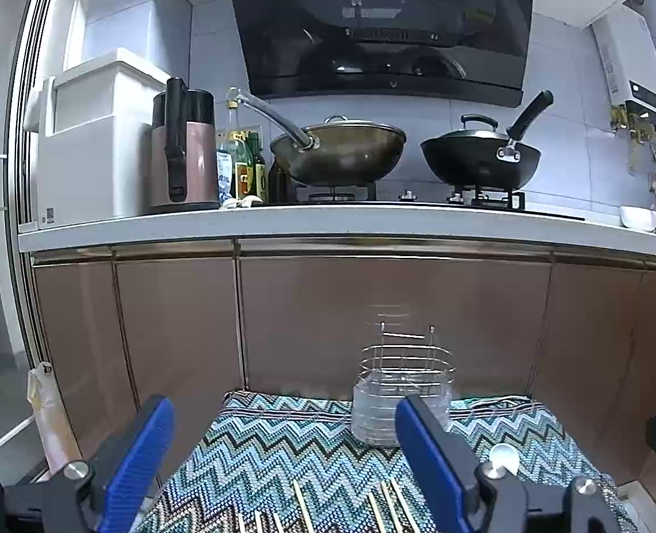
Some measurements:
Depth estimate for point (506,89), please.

0.943 m

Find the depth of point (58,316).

0.616 m

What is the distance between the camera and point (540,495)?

0.063 m

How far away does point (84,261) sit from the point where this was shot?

0.591 m

